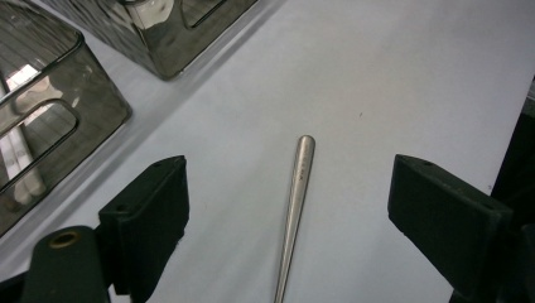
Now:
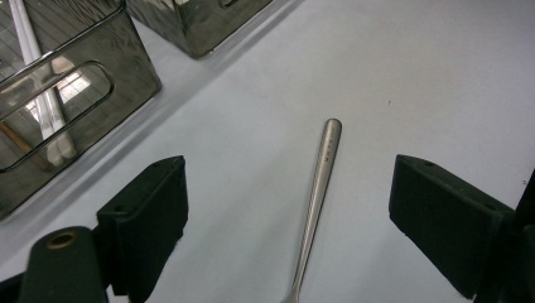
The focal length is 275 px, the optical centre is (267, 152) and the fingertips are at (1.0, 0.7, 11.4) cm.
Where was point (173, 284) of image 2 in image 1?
out of view
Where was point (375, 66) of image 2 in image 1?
[345, 78]
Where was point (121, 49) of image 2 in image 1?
[84, 82]
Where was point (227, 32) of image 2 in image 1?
[197, 51]
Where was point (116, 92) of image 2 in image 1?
[85, 122]
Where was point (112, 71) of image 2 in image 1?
[78, 103]
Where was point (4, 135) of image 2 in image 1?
out of view
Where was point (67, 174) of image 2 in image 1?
[38, 211]
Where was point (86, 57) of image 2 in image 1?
[47, 94]
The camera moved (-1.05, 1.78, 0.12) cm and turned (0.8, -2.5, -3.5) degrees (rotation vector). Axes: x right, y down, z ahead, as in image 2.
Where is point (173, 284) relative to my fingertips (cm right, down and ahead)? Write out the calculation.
Same point in image 1: out of view, so can't triangulate
Estimated depth ≈ 16.6 cm
Right of the camera = (x - centre x) × depth / focal length = (173 - 267) × 16.6 / 275 = -5.7 cm
Down from the camera = (y - centre y) × depth / focal length = (284 - 152) × 16.6 / 275 = 8.0 cm
From the fingertips = (right, down, depth) - fingertips = (-5.7, 8.0, 16.6) - (1.0, 0.7, 11.4) = (-6.7, 7.3, 5.2) cm
Between the fingers? no
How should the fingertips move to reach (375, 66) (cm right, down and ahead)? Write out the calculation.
Same point in image 1: (345, 78)
Lens distortion: small
With the camera's turn undone = (345, 78) rotated by (-0.8, 2.5, 3.5) degrees = (362, 86)
Parallax in y = 86 - 66 = 20 px
Pixels from centre = 86 - 152 = -66 px
Depth = (focal length × move down - pixels from centre × move ahead) / parallax = (275 × 1.78 - (-66) × 0.12) / 20 = (489.5 - (-7.92)) / 20 = 497.42 / 20 = 24.9 cm
Right of the camera = (x - centre x) × depth / focal length = (375 - 267) × 24.9 / 275 = 9.8 cm
Down from the camera = (y - centre y) × depth / focal length = (66 - 152) × 24.9 / 275 = -7.8 cm
From the fingertips = (right, down, depth) - fingertips = (9.8, -7.8, 24.9) - (1.0, 0.7, 11.4) = (8.8, -8.5, 13.5) cm
Between the fingers? no
